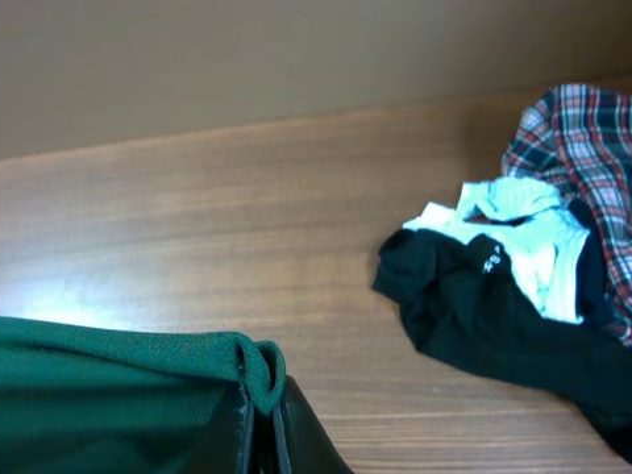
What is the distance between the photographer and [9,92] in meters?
0.652

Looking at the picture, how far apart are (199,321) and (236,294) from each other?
0.065m

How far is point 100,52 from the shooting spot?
608 millimetres

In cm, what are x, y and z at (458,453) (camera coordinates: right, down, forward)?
(15.9, 24.3, 49.7)

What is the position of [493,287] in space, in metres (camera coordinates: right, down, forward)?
(0.194, 0.056, 0.495)

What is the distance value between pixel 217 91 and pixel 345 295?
39.7cm

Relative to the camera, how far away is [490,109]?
2.437ft

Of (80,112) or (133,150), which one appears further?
(133,150)

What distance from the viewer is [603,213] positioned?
47.8 centimetres

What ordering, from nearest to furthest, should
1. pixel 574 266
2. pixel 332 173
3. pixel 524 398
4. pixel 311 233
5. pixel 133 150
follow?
pixel 574 266 → pixel 524 398 → pixel 311 233 → pixel 332 173 → pixel 133 150

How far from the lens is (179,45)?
2.022 ft

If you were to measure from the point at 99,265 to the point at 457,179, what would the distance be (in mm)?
577

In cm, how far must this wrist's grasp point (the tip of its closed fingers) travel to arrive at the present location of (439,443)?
47.9

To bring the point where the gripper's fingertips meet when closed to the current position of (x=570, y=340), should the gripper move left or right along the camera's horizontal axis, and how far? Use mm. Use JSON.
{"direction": "right", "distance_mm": 263}

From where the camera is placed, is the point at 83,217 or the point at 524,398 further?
the point at 83,217

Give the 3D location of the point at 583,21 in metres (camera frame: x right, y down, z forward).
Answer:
(0.389, -0.316, 0.664)

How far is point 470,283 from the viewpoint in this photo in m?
0.505

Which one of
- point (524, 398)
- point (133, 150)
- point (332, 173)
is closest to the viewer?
point (524, 398)

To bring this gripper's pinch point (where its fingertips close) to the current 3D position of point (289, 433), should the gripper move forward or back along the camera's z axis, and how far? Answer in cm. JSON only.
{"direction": "back", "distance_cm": 2.9}

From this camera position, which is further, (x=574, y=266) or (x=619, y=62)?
(x=619, y=62)

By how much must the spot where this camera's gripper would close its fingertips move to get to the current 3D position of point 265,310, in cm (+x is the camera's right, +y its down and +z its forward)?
(-6.2, 6.8, 50.1)

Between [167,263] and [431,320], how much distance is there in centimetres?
38.7

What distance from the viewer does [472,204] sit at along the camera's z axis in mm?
630

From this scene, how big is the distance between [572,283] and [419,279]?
155mm

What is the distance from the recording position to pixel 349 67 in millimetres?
689

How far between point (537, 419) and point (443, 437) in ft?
0.354

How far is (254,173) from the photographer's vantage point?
0.717m
